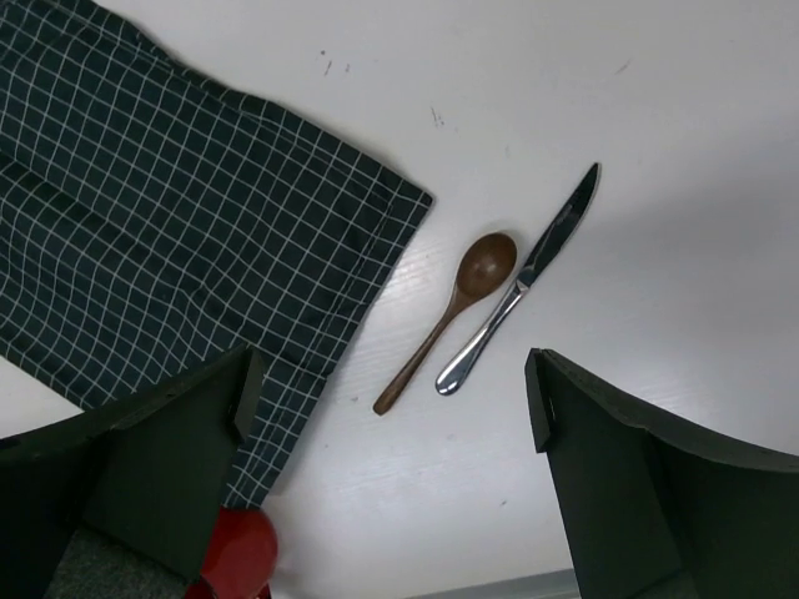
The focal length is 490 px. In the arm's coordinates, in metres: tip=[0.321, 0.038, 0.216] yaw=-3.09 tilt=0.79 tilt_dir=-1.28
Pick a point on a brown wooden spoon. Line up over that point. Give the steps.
Brown wooden spoon: at (485, 266)
Going straight down, the gripper lands at: (470, 294)
Gap right in the image: about 0.010 m
Gap up in the image: about 0.020 m
Image right, in the arm's axes = (cos(yaw), sin(yaw)) = (cos(-3.09), sin(-3.09)) = (-0.999, -0.052)
Image up, in the arm's axes = (-sin(yaw), cos(yaw)) = (0.052, -0.999)
Move = gap right * image right + gap up * image up = 0.010 * (-0.999, -0.052) + 0.020 * (0.052, -0.999) = (-0.009, -0.021) m
New position = tip + move = (0.321, 0.038) + (-0.009, -0.021) = (0.312, 0.017) m
Distance to move = sqrt((-0.009)^2 + (-0.021)^2) = 0.023 m
Lined up before the move (within 0.02 m)? 0.023 >= 0.02, so no
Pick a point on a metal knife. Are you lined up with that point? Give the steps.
Metal knife: at (524, 273)
Going straight down, the gripper lands at: (470, 294)
Gap right in the image: about 0.035 m
Gap up in the image: about 0.014 m
Image right, in the arm's axes = (cos(yaw), sin(yaw)) = (cos(-3.09), sin(-3.09)) = (-0.999, -0.052)
Image up, in the arm's axes = (-sin(yaw), cos(yaw)) = (0.052, -0.999)
Move = gap right * image right + gap up * image up = 0.035 * (-0.999, -0.052) + 0.014 * (0.052, -0.999) = (-0.034, -0.016) m
New position = tip + move = (0.321, 0.038) + (-0.034, -0.016) = (0.287, 0.022) m
Distance to move = sqrt((-0.034)^2 + (-0.016)^2) = 0.038 m
Lined up (within 0.02 m)? 0.038 >= 0.02, so no
